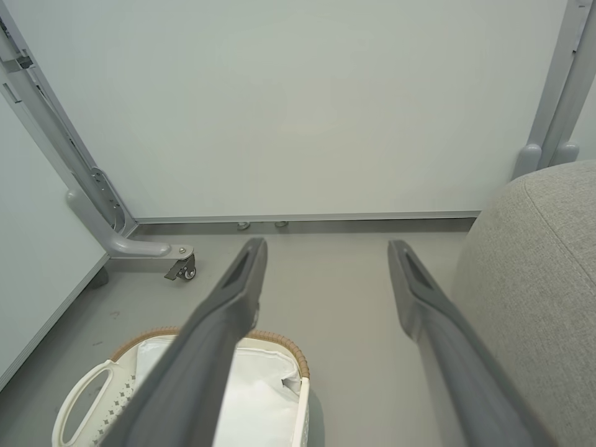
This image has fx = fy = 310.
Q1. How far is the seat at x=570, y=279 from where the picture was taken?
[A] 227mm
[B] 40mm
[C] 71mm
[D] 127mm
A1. [A] 227mm

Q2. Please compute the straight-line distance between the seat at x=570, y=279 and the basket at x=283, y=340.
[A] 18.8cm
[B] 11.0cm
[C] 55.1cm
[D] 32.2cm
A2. [D] 32.2cm

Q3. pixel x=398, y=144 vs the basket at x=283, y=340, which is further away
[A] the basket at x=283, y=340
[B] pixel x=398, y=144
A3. [B] pixel x=398, y=144

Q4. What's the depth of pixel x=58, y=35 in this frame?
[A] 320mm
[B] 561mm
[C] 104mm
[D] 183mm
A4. [B] 561mm

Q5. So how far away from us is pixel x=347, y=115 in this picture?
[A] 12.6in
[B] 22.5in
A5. [B] 22.5in

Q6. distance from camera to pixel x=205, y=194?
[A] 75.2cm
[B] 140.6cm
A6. [A] 75.2cm

